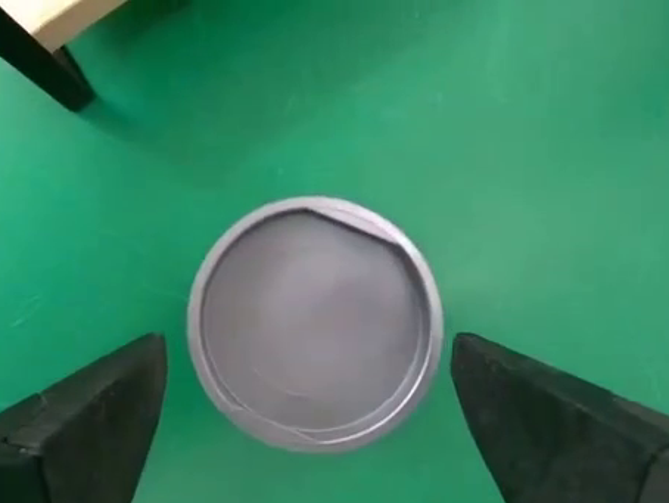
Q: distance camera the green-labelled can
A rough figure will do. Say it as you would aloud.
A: one hundred twenty-three millimetres
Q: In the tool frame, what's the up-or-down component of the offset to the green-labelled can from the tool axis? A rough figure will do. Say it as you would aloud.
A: up by one millimetre
